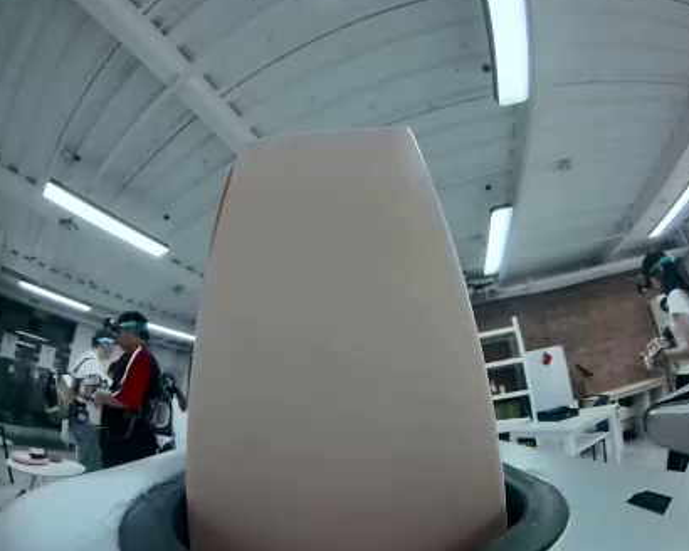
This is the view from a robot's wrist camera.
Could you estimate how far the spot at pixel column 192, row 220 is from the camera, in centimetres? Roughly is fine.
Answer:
256 cm.
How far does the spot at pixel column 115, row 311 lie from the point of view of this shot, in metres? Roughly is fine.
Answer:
4.21 m.
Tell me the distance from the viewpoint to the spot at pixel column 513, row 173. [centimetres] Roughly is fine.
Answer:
212 cm.
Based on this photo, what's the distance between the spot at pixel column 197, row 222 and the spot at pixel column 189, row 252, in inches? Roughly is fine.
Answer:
26 in.
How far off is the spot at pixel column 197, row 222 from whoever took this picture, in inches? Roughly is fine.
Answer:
102 in.
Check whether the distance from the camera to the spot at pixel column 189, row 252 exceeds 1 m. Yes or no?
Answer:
Yes.
